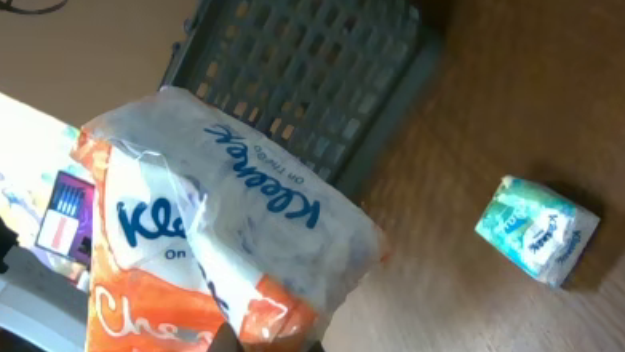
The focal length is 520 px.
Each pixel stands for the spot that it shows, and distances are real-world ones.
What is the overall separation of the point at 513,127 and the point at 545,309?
6.59 inches

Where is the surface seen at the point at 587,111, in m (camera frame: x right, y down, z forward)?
(0.202, -0.048, 0.401)

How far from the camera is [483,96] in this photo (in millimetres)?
525

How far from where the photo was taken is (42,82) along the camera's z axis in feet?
3.460

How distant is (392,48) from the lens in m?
0.612

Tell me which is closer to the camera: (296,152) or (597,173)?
(597,173)

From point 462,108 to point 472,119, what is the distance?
0.028 meters

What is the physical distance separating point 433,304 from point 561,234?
151 millimetres

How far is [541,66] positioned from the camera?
0.466 meters

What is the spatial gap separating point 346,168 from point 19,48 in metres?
0.780

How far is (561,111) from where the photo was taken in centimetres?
42.3

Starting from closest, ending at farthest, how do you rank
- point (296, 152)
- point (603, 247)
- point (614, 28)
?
point (603, 247)
point (614, 28)
point (296, 152)

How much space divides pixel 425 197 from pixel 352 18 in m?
0.215

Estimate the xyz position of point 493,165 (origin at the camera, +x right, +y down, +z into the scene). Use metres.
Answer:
(0.156, -0.009, 0.470)

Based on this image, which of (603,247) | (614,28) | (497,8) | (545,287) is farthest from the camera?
(497,8)

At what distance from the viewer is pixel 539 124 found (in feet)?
1.440

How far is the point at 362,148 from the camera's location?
670 millimetres

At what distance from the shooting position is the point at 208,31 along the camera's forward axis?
55.9 centimetres

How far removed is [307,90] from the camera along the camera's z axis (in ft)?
2.035

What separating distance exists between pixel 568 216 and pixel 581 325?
66 millimetres

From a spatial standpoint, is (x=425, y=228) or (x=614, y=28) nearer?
(x=614, y=28)

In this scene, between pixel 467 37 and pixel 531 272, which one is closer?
pixel 531 272

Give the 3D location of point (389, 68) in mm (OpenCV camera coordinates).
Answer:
(89, -128, 623)
